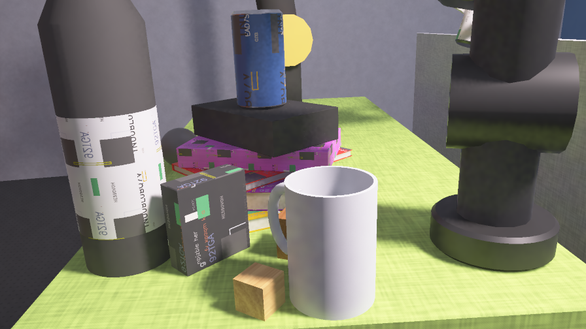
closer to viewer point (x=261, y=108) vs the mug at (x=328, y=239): mug at (x=328, y=239)
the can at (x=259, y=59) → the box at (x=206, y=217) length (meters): 0.22
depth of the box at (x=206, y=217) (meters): 0.42
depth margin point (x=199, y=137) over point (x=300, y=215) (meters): 0.29
